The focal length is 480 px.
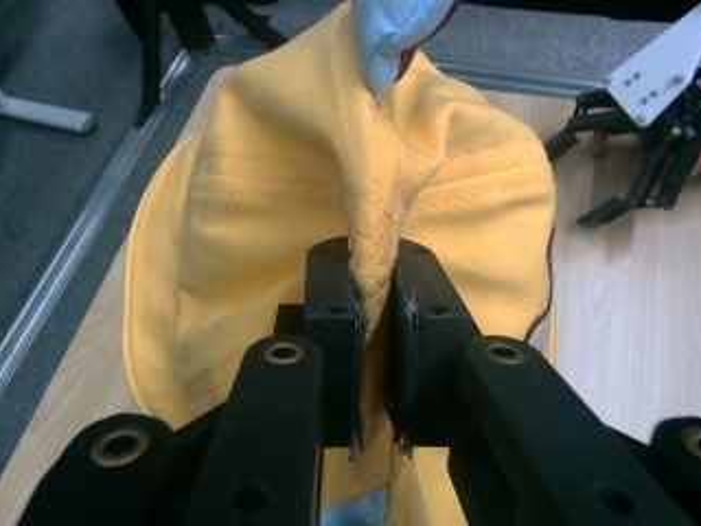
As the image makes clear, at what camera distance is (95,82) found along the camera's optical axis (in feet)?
5.022

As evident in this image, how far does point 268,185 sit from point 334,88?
0.042 meters

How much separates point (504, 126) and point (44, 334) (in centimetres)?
130.3

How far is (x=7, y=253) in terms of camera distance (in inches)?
49.43

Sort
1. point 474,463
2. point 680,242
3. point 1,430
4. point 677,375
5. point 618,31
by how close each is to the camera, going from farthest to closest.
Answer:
point 618,31, point 1,430, point 680,242, point 677,375, point 474,463

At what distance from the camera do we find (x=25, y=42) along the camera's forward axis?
5.476 ft

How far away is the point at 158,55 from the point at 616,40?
1.336 metres

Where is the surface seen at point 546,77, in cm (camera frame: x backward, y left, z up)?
(-137.5, -55.3, 52.5)

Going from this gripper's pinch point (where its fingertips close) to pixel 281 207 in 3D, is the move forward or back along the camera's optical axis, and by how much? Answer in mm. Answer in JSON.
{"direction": "forward", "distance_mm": 24}

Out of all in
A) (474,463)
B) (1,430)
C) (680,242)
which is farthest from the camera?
(1,430)

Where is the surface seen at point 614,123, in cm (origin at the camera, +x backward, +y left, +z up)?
(-45.1, -24.3, 12.8)

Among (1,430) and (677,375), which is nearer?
(677,375)

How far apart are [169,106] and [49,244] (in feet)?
1.802

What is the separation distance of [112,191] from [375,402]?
1.423 meters

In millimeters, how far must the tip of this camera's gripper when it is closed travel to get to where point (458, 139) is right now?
59

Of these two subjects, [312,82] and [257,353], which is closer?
[257,353]

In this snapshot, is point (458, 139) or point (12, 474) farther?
point (12, 474)

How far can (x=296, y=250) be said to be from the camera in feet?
0.460

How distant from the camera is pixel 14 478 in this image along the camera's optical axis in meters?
0.405

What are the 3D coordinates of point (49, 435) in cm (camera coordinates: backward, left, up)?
(-42.0, 28.0, -16.0)

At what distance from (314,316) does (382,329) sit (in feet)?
0.071

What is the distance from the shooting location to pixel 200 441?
64 millimetres

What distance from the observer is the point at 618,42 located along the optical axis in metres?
1.412

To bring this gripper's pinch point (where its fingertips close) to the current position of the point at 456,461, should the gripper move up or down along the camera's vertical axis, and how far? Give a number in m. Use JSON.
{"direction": "down", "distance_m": 0.026}

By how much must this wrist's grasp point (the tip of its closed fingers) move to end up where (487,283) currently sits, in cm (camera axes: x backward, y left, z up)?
(-2.9, -3.7, 0.0)

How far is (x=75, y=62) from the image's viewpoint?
62.49 inches

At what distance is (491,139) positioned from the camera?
14.5 cm
